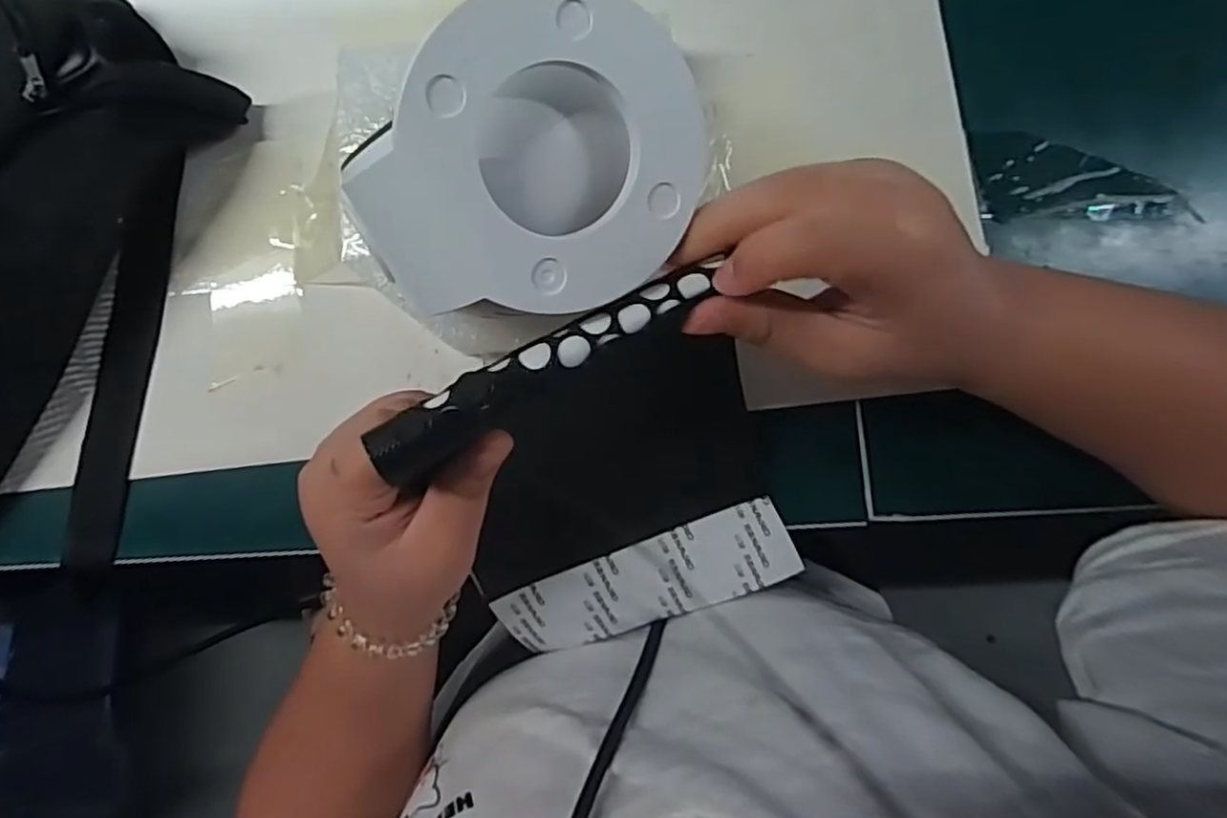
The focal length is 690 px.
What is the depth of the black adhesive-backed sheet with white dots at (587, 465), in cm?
26.1
